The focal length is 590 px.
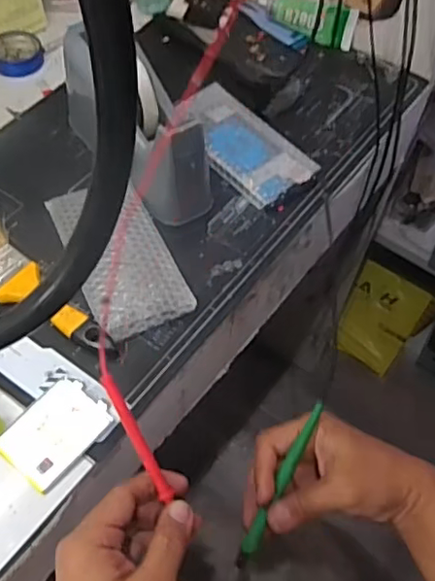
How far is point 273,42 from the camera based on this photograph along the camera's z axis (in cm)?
78.1

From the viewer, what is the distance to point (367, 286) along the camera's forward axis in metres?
1.37

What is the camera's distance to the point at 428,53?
2.366 feet

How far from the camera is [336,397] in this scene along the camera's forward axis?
1.36m

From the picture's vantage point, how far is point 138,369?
50.9cm

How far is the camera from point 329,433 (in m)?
0.44

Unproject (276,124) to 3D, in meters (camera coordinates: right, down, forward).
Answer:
(0.066, -0.182, 0.690)

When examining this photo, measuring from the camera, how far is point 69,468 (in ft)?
1.48

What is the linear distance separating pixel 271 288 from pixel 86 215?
0.37m

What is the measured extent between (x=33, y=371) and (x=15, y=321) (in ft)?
0.69

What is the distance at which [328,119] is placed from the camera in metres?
0.71

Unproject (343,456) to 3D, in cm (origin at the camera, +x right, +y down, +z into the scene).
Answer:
(9.2, 12.3, 42.8)

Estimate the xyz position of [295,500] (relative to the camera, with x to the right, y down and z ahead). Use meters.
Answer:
(0.058, 0.157, 0.428)

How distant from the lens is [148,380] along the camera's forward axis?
50.0cm

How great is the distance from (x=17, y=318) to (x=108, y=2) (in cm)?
15.5

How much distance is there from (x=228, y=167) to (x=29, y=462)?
1.168ft
